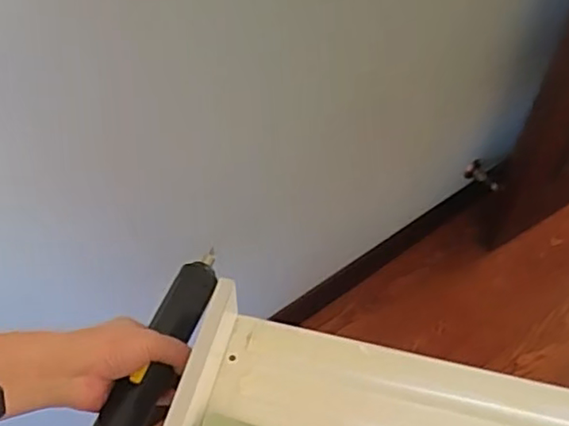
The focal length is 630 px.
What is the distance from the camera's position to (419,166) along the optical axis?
4.663 ft

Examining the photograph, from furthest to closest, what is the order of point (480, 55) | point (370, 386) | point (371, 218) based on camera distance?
point (371, 218) → point (480, 55) → point (370, 386)

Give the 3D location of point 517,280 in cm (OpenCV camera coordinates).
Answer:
(54.7, 15.9, 146.1)

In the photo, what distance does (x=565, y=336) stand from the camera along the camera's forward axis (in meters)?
1.362

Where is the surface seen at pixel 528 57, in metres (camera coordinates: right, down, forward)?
(0.489, -0.309, 1.277)

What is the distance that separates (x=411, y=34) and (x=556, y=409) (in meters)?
0.815

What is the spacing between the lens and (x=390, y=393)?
49.9 cm

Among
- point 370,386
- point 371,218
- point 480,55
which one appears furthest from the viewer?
point 371,218

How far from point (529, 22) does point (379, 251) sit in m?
0.536

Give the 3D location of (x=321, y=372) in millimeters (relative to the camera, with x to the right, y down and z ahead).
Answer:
(31, 131, 509)

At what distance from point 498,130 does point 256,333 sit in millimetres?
1039

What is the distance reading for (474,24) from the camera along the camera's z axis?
1176 millimetres

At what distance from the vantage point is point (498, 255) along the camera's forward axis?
1500 millimetres

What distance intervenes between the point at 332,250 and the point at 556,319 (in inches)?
20.67

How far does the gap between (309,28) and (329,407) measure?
751mm

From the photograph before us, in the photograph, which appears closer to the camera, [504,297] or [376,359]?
[376,359]

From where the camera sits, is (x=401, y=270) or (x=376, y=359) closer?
(x=376, y=359)

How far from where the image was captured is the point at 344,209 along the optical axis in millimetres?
1411

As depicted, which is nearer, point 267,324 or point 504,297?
point 267,324

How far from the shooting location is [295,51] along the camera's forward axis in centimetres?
113.1

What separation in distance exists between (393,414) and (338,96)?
33.70 inches

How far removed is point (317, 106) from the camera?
125.6 centimetres

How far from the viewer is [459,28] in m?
1.175
